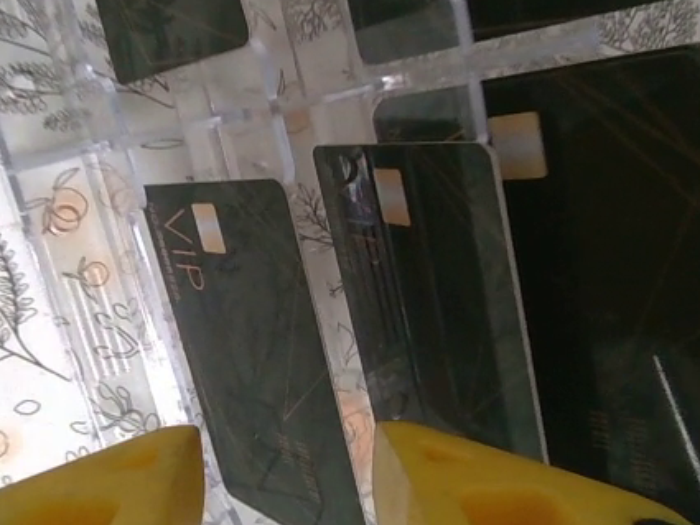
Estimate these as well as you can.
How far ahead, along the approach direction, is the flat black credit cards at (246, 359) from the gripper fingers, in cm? Roughly 4.4 centimetres ahead of the tips.
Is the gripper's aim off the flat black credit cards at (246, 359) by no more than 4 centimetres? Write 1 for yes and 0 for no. 1
